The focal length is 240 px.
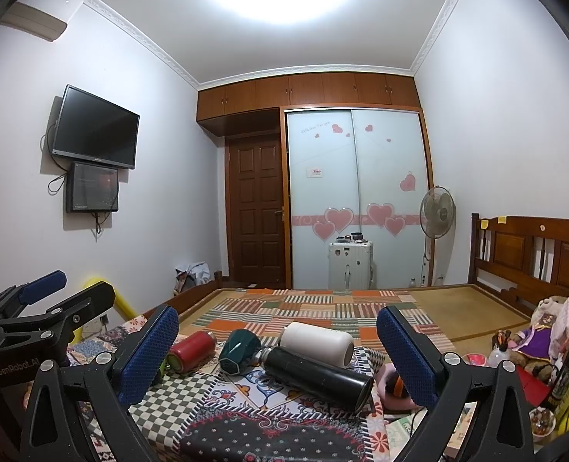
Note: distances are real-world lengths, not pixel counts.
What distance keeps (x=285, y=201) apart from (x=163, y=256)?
1286 millimetres

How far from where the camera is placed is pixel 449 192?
1.631m

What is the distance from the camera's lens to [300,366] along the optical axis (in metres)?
0.343

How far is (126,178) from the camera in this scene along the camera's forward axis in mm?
1454

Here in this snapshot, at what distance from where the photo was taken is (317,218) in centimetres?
236.3

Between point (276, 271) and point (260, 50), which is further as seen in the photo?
point (276, 271)

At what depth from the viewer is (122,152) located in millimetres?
1301

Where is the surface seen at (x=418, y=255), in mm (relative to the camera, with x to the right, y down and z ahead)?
(1387, 237, 2160)

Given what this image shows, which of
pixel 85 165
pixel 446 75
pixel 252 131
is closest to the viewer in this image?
pixel 85 165

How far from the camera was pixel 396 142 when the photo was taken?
7.068ft

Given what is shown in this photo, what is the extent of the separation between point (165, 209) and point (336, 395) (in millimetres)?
2112

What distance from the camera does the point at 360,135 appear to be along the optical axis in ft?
7.295

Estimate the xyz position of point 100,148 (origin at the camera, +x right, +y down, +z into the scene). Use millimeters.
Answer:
(-1145, -539, 1090)

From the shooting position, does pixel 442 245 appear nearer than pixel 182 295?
No

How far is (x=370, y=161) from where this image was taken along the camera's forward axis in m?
2.224

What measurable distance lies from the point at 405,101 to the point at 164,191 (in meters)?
2.660

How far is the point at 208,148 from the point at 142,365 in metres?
3.128

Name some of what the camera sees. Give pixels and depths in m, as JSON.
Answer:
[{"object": "white cup", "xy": [320, 343], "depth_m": 0.398}, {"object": "teal cup", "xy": [241, 351], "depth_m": 0.409}, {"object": "black flask", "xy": [318, 374], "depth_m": 0.318}, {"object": "red cup", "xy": [191, 351], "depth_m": 0.405}]
